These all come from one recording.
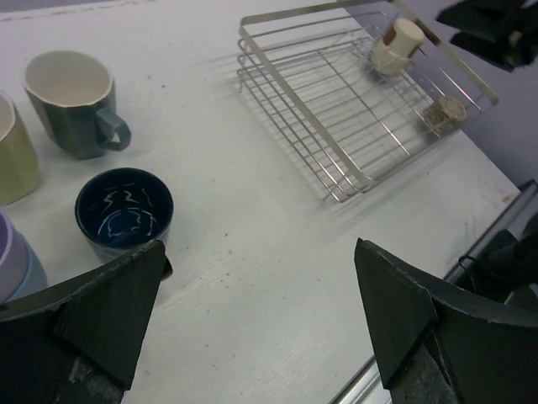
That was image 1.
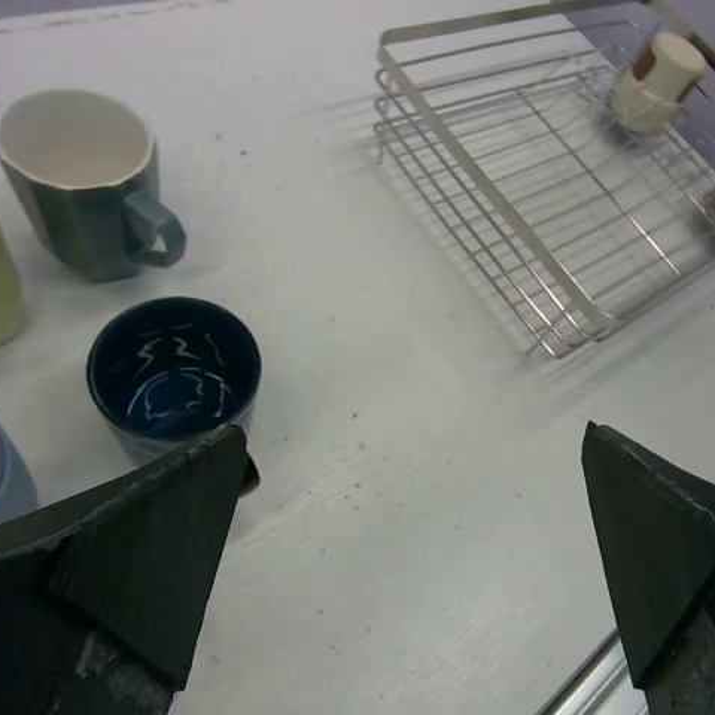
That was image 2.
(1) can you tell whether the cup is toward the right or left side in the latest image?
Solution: left
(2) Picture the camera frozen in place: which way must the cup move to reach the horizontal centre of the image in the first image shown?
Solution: right
